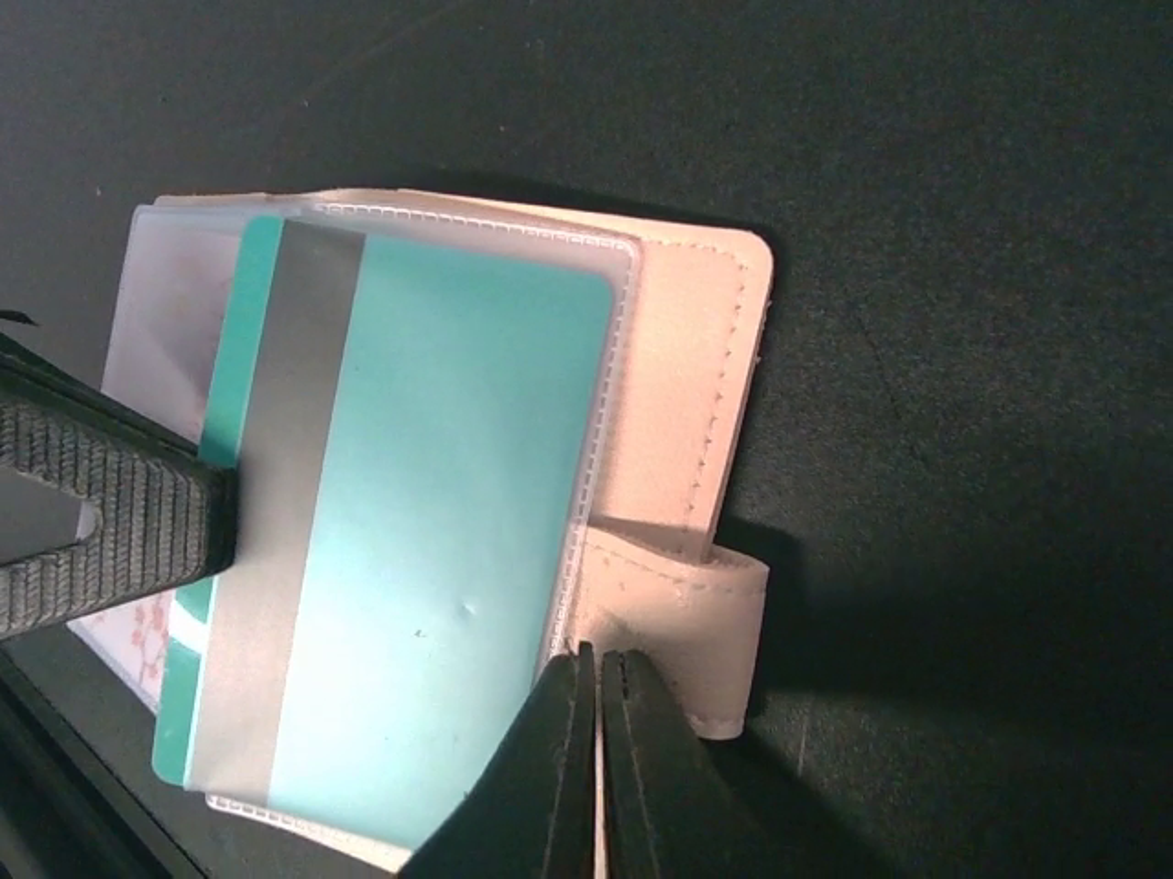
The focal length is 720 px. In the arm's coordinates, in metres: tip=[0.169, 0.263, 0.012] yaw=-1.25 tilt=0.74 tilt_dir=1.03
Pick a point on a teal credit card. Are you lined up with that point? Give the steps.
Teal credit card: pixel (405, 394)
Going straight down, the gripper lands at: (599, 691)
Error right in the image: about -0.025 m
Error up in the image: about 0.040 m
Image right, in the arm's axes = (cos(yaw), sin(yaw)) = (cos(-1.25), sin(-1.25)) = (0.315, -0.949)
Image up, in the arm's axes = (-sin(yaw), cos(yaw)) = (0.949, 0.315)
Move = error right * image right + error up * image up = -0.025 * (0.315, -0.949) + 0.040 * (0.949, 0.315) = (0.030, 0.036) m
Goal = tip + move = (0.169, 0.263) + (0.030, 0.036) = (0.199, 0.299) m
Distance to move = sqrt(0.030^2 + 0.036^2) = 0.047 m
Lined up (within 0.02 m)? 0.047 >= 0.02, so no
